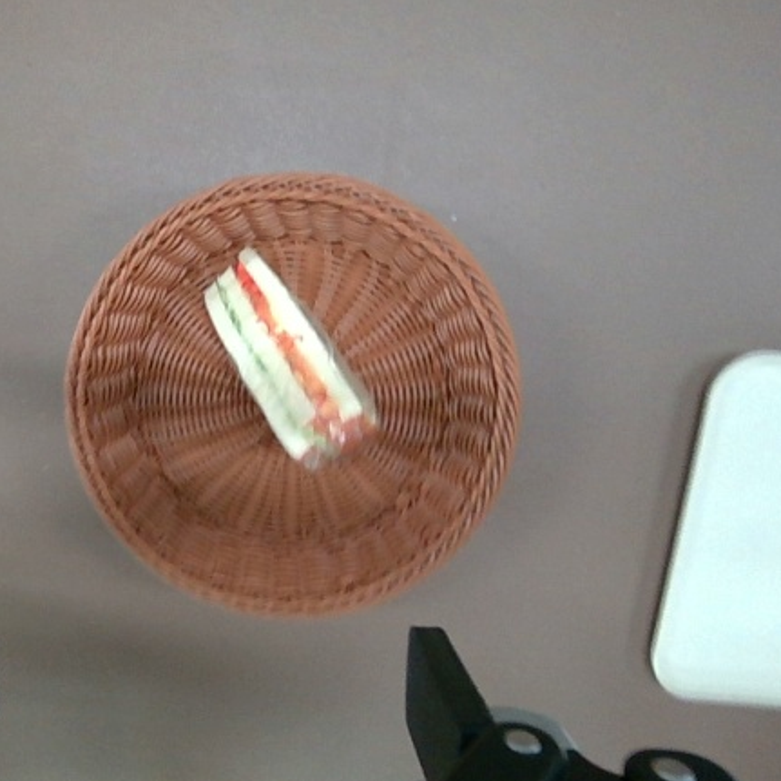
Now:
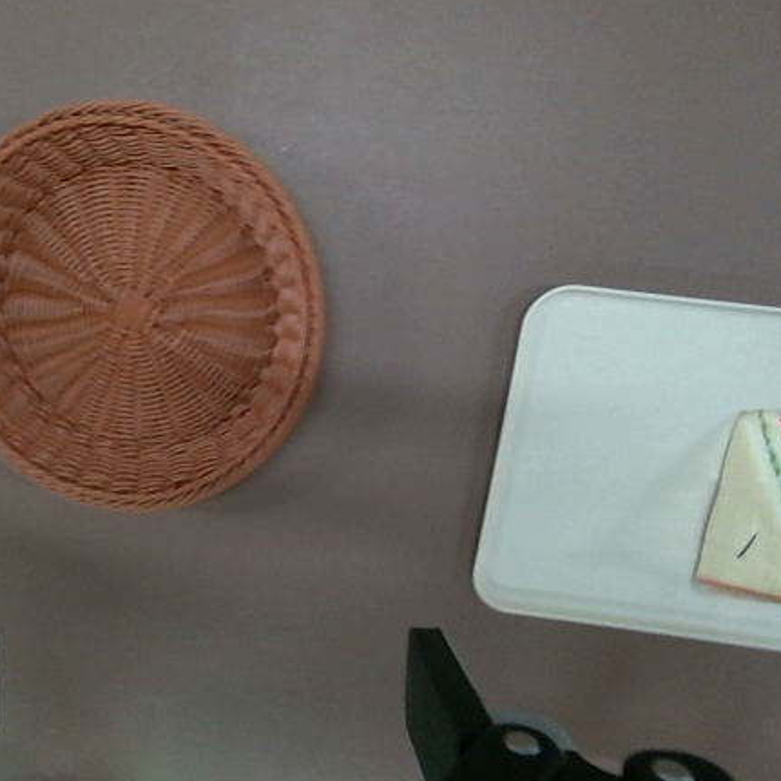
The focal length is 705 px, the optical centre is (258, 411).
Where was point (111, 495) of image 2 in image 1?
[273, 603]
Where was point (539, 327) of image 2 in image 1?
[725, 395]
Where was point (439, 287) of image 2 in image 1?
[618, 358]
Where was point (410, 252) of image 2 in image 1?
[587, 323]
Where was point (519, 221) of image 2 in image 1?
[703, 288]
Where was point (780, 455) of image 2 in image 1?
out of view
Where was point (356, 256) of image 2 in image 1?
[529, 329]
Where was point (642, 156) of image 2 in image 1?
out of view
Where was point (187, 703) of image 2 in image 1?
out of view
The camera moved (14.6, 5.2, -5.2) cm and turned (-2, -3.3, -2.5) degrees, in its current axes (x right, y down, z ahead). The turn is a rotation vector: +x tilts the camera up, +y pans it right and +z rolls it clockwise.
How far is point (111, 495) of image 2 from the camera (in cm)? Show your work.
Match in image 1: (273, 603)
Lens distortion: small
With the camera's turn undone = (273, 603) rotated by (2, 3.3, 2.5) degrees = (306, 579)
Disparity in x = 306 - 111 = 195 px
Pixels from centre = 306 - 258 = 48 px
Depth = (focal length * move right - pixels from centre * move ahead) / disparity = (705 * 14.6 - 48 * (-5.2)) / 195 = (10293 - (-249.6)) / 195 = 10542.6 / 195 = 54.1 cm
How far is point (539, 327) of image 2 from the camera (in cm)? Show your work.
Match in image 1: (725, 395)
Lens distortion: small
With the camera's turn undone = (725, 395) rotated by (2, 3.3, 2.5) degrees = (787, 391)
Disparity in x = 787 - 539 = 248 px
Pixels from centre = 787 - 258 = 529 px
Depth = (focal length * move right - pixels from centre * move ahead) / disparity = (705 * 14.6 - 529 * (-5.2)) / 248 = (10293 - (-2750.8)) / 248 = 13043.8 / 248 = 52.6 cm
